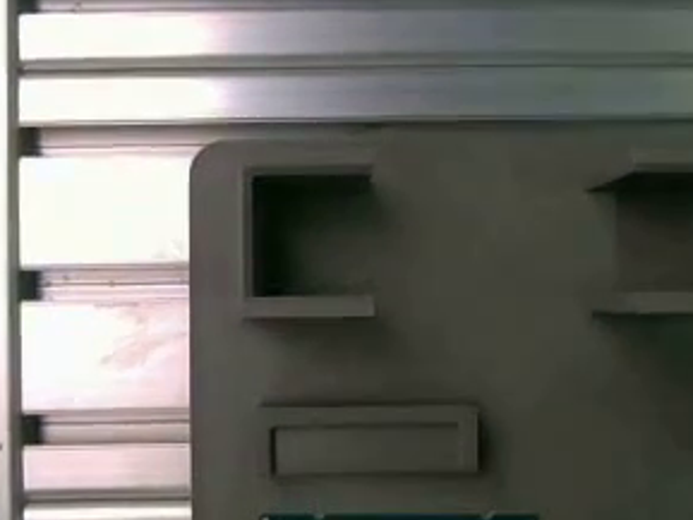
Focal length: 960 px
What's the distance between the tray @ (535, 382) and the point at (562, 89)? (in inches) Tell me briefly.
The distance from the tray @ (535, 382) to the point at (562, 89) is 3.2 inches.

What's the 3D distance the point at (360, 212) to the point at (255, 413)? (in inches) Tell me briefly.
The real-world distance between the point at (360, 212) and the point at (255, 413) is approximately 2.4 inches.

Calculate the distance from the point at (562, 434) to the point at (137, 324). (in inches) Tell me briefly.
Measured in 3D, the distance from the point at (562, 434) to the point at (137, 324) is 4.7 inches.

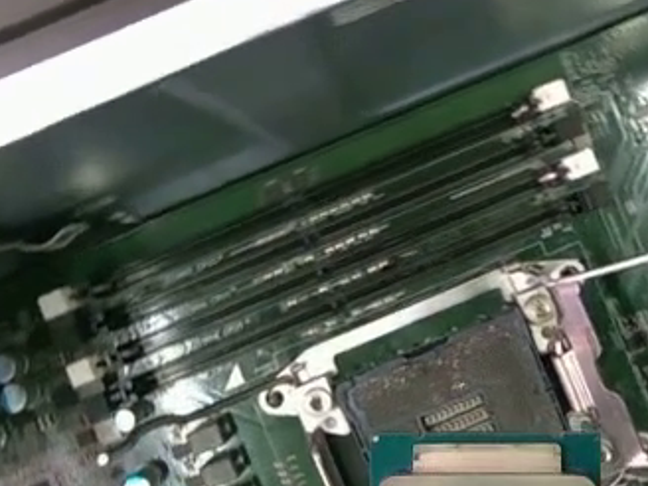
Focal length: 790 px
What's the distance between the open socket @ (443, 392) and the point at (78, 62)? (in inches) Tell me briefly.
The distance from the open socket @ (443, 392) to the point at (78, 62) is 6.5 inches.

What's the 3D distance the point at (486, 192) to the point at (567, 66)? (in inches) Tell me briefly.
The real-world distance between the point at (486, 192) and the point at (567, 66) is approximately 1.8 inches.

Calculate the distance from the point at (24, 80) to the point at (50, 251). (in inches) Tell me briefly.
Measured in 3D, the distance from the point at (24, 80) to the point at (50, 251) is 6.4 inches.

